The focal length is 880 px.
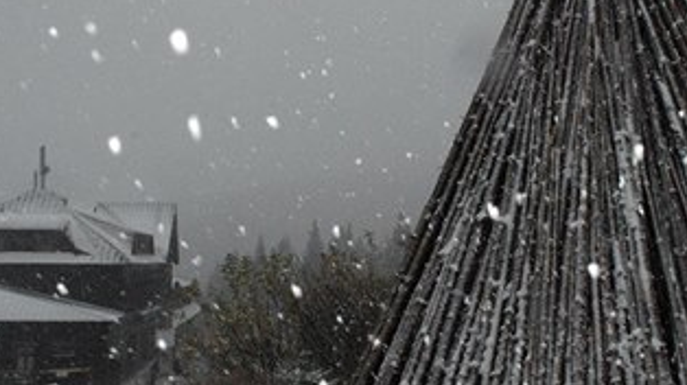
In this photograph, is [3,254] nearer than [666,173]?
No

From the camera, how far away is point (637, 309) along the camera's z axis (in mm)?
5143

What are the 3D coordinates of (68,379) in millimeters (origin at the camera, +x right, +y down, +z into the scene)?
(-8023, 5472, 25990)

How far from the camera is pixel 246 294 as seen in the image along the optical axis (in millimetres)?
10276

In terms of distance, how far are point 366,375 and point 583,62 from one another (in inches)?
104

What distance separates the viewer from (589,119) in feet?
18.7

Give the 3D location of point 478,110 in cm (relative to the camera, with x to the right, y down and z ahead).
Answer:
(100, -61, 650)

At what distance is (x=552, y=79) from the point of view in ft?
19.7

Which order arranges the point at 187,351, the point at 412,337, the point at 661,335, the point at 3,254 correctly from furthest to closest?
the point at 3,254
the point at 187,351
the point at 412,337
the point at 661,335

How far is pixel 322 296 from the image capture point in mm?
9820

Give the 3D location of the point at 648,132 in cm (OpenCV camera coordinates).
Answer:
(199, -39, 570)

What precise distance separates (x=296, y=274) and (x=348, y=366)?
77.6 inches

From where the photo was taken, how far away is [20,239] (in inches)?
1209

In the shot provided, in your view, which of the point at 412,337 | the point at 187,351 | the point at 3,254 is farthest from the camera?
the point at 3,254

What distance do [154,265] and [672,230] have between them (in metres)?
29.7

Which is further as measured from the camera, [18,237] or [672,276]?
[18,237]

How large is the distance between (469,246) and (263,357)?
438 centimetres

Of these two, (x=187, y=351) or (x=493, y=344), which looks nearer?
(x=493, y=344)

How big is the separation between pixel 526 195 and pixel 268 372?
4.60 m

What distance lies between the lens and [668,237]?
539 cm

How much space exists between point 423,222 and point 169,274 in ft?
101

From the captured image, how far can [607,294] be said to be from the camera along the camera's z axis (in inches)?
206

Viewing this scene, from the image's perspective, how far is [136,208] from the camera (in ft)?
119
